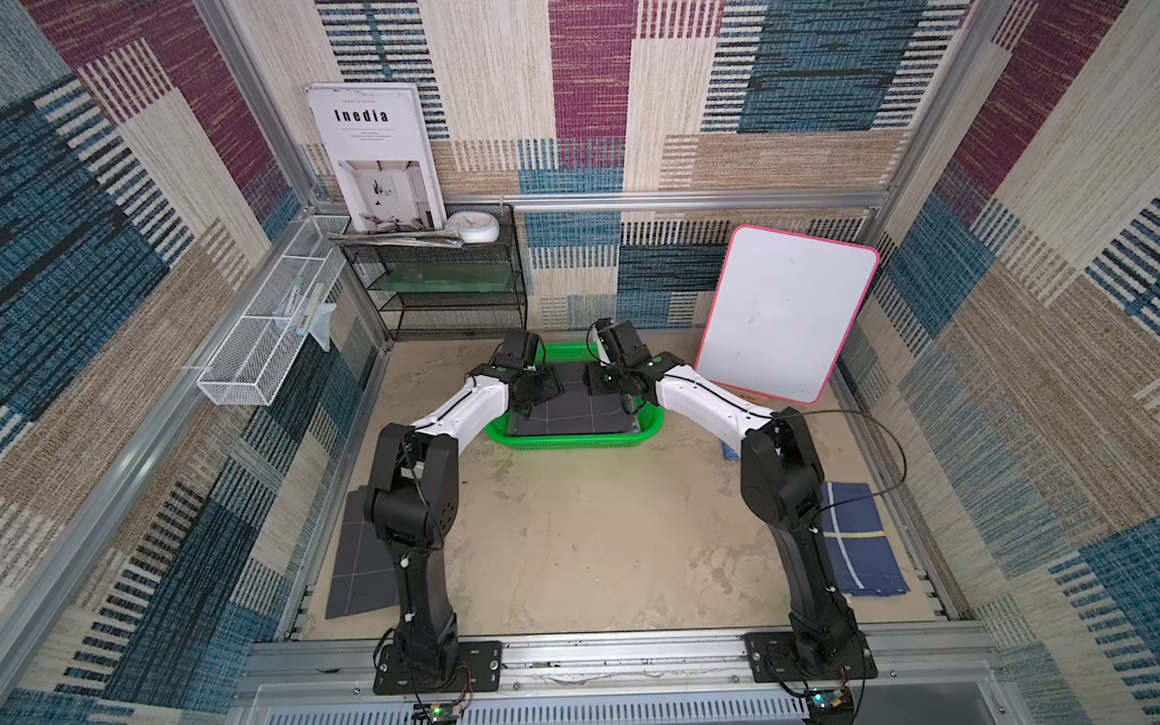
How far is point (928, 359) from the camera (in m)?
0.889
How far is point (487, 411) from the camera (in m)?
0.663
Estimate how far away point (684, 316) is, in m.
1.242
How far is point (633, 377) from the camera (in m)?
0.744
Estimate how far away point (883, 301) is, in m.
1.019
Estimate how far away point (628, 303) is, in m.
1.203
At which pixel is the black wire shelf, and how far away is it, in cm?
(473, 291), 94.8 cm
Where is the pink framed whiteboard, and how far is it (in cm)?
(786, 302), 94.0 cm
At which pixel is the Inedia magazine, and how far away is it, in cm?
(392, 185), 84.6 cm
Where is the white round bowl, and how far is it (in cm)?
(473, 227), 91.1 cm
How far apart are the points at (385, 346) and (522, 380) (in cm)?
66.1
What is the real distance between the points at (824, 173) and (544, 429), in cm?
78.1
